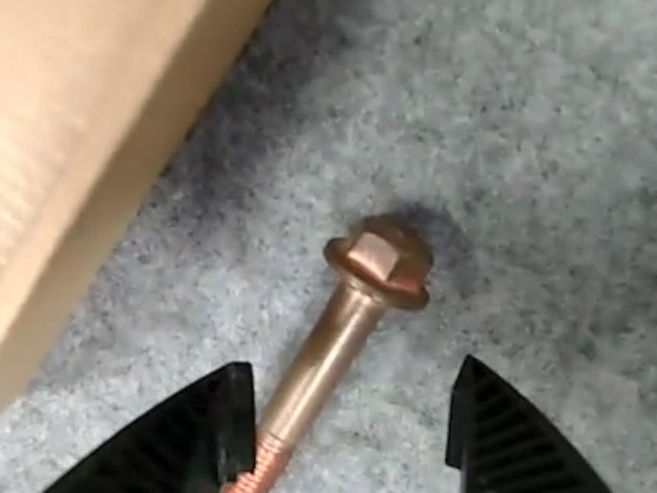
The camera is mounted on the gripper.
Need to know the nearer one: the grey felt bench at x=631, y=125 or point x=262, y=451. Looking at the grey felt bench at x=631, y=125 and point x=262, y=451, what sits nearer the lens is the grey felt bench at x=631, y=125.
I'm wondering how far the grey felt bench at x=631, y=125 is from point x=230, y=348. Taking depth into account, point x=230, y=348 and the grey felt bench at x=631, y=125 are 8.6 cm apart.
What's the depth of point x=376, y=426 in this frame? Point x=376, y=426 appears at a camera distance of 15.3 cm.
